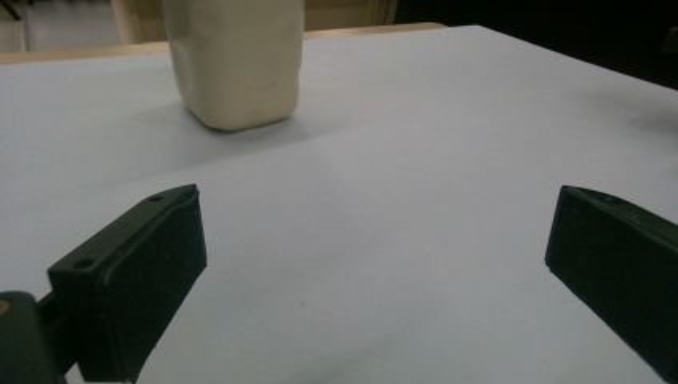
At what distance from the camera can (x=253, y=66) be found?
0.776ft

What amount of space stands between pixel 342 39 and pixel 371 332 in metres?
0.45

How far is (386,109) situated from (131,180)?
0.739 feet

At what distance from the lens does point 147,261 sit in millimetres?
68

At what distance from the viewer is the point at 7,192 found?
19.7 cm

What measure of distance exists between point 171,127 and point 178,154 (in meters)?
0.04

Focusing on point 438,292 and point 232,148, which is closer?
point 438,292

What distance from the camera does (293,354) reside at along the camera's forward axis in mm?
145

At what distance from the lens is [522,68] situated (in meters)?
0.49

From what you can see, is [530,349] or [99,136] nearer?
[530,349]

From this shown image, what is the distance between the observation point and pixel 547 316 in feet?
0.57

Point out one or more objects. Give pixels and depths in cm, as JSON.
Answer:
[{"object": "cup", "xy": [234, 61], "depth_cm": 22.7}]

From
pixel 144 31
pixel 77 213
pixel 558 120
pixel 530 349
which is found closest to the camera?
pixel 530 349

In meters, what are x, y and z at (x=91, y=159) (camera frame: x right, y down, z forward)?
(-0.164, -0.022, 0.228)

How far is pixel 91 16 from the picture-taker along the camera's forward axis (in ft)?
8.71

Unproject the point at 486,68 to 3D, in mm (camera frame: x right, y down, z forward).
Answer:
(203, -170, 473)

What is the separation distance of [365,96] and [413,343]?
0.855 ft

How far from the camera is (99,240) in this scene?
0.213 feet
